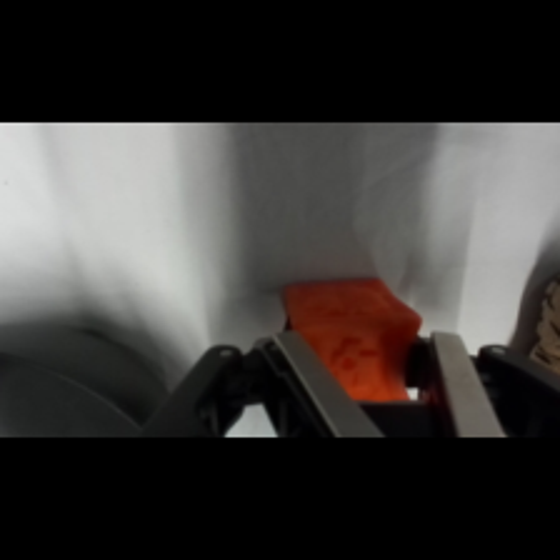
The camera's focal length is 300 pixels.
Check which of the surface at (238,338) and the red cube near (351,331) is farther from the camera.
The surface at (238,338).
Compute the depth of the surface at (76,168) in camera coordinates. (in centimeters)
15.2 cm.
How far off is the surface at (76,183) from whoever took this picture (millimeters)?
154 mm.
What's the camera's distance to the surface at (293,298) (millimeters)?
151 mm.
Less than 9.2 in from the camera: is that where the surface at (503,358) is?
Yes.
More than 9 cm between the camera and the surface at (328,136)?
Yes.
